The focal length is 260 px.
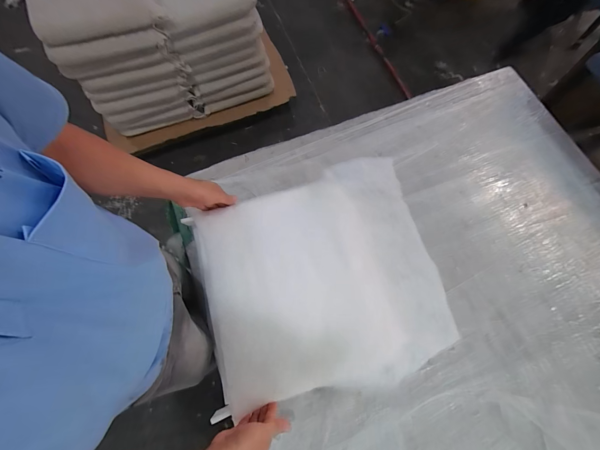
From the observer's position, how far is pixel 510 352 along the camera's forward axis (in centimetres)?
63.3

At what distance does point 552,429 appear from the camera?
0.584 meters

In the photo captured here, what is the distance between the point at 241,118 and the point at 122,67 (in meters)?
0.604

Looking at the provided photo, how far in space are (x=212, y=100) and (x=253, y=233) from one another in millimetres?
1073

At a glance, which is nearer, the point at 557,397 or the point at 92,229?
the point at 92,229

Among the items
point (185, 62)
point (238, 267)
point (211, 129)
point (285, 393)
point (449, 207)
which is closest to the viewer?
point (285, 393)

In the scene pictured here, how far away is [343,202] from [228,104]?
1123mm

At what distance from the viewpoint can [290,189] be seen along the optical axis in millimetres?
700

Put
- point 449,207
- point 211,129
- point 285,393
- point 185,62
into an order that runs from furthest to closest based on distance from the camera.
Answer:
point 211,129
point 185,62
point 449,207
point 285,393

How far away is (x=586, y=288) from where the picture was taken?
2.232ft

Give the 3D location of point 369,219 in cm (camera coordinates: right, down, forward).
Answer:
(17.9, -1.5, 68.2)

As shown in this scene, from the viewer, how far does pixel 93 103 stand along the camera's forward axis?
1208 millimetres

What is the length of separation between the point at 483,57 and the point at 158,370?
2201mm

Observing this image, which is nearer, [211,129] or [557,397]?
[557,397]

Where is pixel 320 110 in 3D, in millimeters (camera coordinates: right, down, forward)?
(123, -685, 1580)

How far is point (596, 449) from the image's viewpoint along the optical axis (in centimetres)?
57.2

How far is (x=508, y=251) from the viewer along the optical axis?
0.709m

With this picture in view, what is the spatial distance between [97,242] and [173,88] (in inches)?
49.55

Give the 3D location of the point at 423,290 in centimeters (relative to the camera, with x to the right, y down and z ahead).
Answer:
(30.3, 16.1, 65.2)

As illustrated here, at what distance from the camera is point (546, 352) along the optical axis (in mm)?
634

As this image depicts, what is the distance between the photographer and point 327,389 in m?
0.628

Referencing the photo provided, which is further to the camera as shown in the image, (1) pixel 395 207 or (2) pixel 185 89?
(2) pixel 185 89

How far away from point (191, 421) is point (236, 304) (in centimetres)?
83.8
